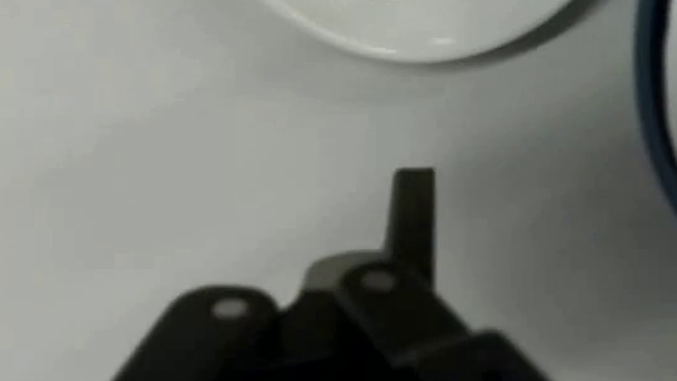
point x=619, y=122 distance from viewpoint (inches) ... 11.4
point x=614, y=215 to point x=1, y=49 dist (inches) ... 7.7
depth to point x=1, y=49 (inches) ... 10.3
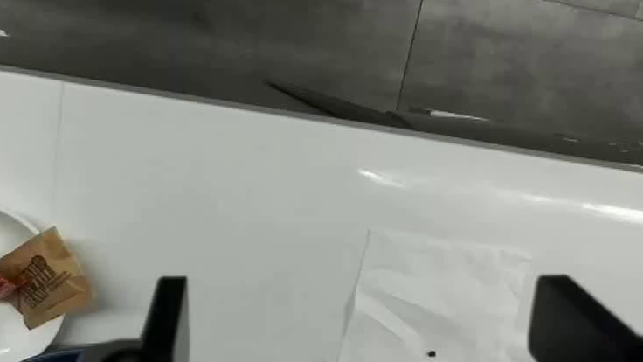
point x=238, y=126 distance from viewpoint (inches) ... 16.0
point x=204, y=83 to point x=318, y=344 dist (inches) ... 37.8
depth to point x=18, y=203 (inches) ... 15.0
